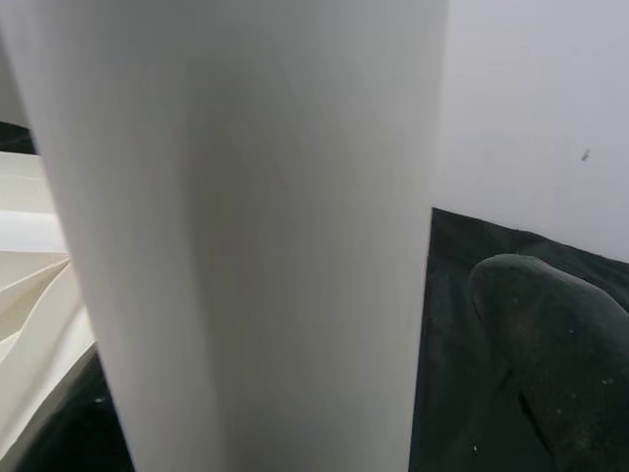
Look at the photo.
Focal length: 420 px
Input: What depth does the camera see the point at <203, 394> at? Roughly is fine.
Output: 3 inches.
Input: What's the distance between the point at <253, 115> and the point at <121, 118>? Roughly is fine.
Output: 1 inch.
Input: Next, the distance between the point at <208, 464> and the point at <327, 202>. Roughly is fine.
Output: 2 inches.
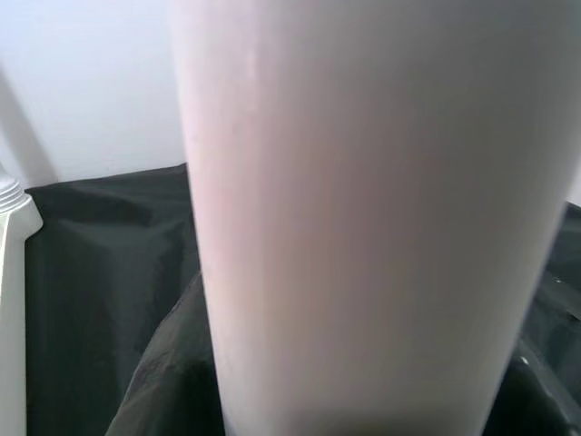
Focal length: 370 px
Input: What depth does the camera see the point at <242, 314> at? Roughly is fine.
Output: 2 inches.
